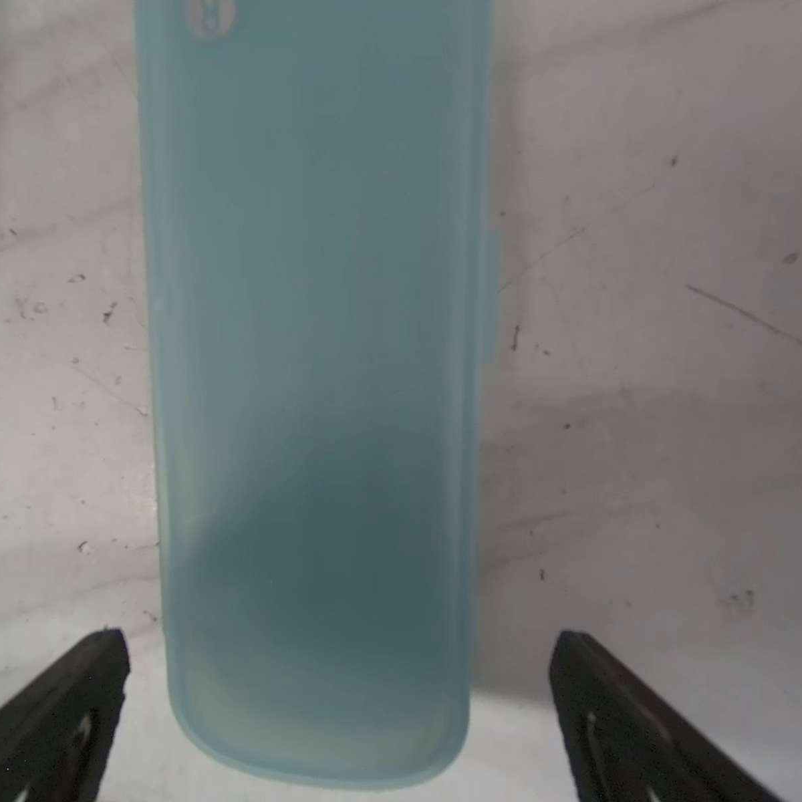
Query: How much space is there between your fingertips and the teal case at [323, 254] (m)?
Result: 0.084
